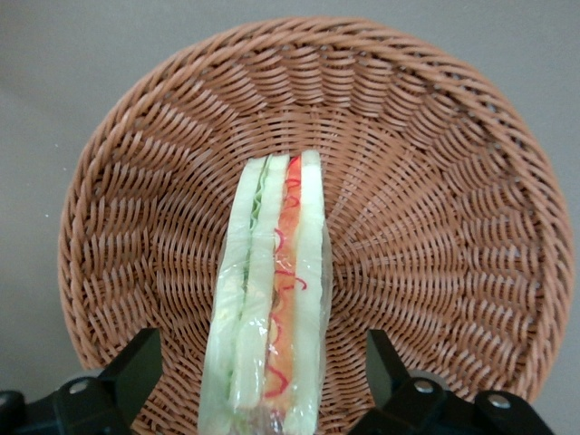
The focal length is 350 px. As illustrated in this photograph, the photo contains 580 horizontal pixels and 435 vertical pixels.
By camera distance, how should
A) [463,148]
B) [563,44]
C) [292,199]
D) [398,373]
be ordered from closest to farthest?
[398,373] → [292,199] → [463,148] → [563,44]

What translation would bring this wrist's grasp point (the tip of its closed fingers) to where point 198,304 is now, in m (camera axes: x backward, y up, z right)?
(-0.086, -0.006, -0.054)

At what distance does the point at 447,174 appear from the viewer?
0.736ft

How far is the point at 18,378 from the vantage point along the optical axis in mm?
286

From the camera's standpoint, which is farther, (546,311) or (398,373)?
(546,311)

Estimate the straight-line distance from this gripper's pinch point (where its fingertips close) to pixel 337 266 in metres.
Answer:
0.090

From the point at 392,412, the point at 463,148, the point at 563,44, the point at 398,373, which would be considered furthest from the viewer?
the point at 563,44

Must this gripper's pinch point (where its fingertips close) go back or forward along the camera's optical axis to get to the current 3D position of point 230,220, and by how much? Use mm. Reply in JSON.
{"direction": "forward", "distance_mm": 20}

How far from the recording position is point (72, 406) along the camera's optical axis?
9.6 cm

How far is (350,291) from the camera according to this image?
242mm

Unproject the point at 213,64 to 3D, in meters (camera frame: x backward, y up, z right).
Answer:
(-0.190, 0.085, -0.043)

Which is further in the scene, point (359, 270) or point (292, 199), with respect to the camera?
point (359, 270)

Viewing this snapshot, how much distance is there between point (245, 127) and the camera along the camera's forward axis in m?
0.231

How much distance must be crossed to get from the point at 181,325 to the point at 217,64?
0.178m

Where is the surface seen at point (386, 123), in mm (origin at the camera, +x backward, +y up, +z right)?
(-222, 62, 60)

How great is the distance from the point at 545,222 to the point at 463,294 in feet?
0.254

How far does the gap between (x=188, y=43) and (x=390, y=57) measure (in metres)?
0.140

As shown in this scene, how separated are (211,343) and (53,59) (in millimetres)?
234

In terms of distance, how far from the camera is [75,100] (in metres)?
0.249

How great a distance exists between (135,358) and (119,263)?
125mm

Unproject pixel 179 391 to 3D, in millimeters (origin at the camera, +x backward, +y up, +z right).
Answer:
(-244, -119, -79)

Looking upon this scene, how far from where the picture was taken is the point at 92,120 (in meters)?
0.250

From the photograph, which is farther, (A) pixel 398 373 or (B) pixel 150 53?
(B) pixel 150 53

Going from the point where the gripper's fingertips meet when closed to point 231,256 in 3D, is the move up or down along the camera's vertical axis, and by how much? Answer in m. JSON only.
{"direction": "up", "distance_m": 0.036}

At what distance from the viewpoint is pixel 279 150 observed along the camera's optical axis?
232 mm

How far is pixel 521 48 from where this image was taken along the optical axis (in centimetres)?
22.6

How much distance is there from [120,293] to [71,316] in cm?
3.0
